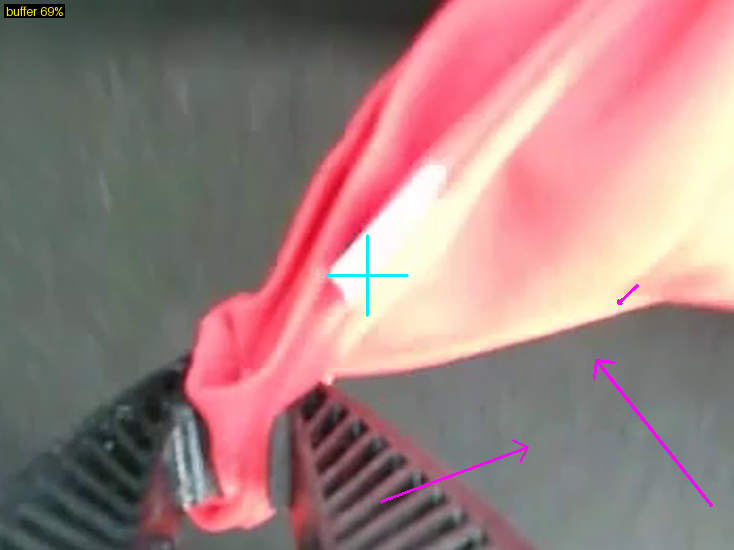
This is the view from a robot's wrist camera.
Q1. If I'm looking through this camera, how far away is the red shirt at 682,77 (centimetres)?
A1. approx. 16.1 centimeters

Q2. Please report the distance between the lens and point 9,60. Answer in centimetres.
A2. approx. 17.2 centimeters

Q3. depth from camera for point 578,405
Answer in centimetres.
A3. approx. 22.4 centimeters

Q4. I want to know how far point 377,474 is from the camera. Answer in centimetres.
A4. approx. 10.8 centimeters

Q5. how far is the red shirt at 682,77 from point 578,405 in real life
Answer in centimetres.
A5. approx. 8.9 centimeters

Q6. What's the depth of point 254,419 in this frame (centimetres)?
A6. approx. 12.6 centimeters

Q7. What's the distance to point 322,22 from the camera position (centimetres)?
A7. approx. 17.4 centimeters

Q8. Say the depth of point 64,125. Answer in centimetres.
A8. approx. 17.9 centimeters

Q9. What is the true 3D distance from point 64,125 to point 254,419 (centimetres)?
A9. approx. 8.2 centimeters

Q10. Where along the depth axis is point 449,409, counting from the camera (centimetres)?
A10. approx. 22.1 centimeters

